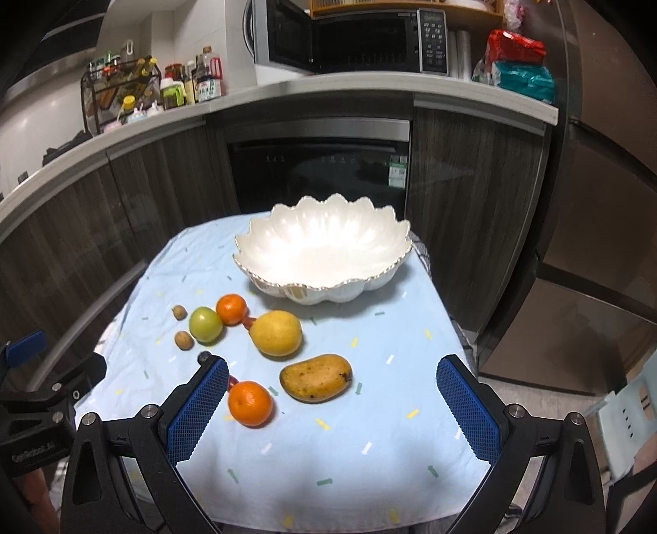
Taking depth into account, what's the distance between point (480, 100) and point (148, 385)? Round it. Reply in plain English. The Euclidean distance from point (480, 100) to point (148, 385) measures 75 centimetres.
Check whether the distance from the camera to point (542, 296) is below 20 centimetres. Nope.
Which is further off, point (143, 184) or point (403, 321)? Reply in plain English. Checking point (143, 184) against point (403, 321), the farther from the camera turns out to be point (143, 184).
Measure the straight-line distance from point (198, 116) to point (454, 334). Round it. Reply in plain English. From point (198, 116) to point (454, 334) it is 90 centimetres.
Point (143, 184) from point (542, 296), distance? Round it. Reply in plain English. The vector from point (143, 184) to point (542, 296) has a length of 108 centimetres.
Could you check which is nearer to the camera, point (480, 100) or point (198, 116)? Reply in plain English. Between point (480, 100) and point (198, 116), the one that comes first in depth is point (480, 100).
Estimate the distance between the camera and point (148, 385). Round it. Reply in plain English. The camera depth at point (148, 385) is 25 centimetres.
